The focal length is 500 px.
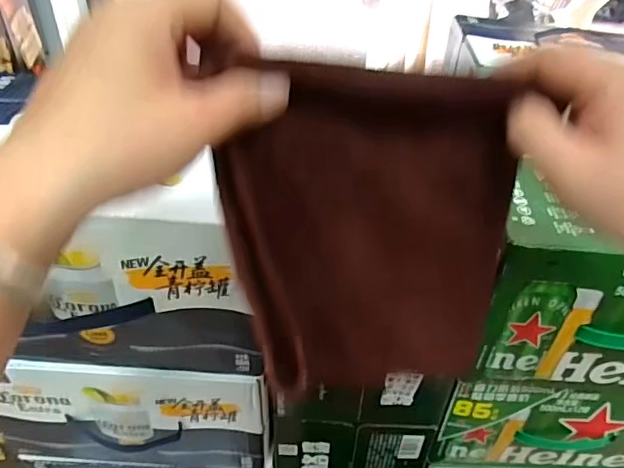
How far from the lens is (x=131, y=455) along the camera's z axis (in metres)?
0.556

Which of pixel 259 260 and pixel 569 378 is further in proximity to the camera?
pixel 569 378

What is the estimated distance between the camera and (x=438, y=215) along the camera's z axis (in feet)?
0.873

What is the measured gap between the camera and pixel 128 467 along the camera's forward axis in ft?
1.906

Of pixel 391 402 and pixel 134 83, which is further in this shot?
pixel 391 402

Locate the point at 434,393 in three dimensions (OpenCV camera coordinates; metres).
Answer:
(0.120, 0.156, 0.471)

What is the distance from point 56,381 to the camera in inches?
18.78

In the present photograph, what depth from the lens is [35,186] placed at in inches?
7.00

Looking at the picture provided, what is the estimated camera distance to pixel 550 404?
47.7 cm

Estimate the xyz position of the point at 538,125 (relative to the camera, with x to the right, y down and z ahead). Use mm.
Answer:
(106, -51, 224)

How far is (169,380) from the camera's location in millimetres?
462

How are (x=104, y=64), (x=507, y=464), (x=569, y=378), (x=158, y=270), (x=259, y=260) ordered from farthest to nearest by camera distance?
(x=507, y=464) > (x=569, y=378) > (x=158, y=270) > (x=259, y=260) > (x=104, y=64)

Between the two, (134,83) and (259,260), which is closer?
(134,83)

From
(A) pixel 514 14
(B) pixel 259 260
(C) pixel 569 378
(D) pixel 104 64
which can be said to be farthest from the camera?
(A) pixel 514 14

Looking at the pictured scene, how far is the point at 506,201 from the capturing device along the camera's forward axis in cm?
27.9

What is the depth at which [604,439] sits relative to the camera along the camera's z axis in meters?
0.512

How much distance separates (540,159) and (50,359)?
0.426 meters

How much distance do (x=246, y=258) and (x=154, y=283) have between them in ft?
0.514

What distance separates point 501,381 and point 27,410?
0.454 meters

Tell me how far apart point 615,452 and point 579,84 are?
514 millimetres

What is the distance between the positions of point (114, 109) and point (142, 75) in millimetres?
18

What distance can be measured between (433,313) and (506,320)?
0.134m

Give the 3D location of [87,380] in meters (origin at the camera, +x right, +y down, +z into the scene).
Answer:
(-0.200, 0.133, 0.471)
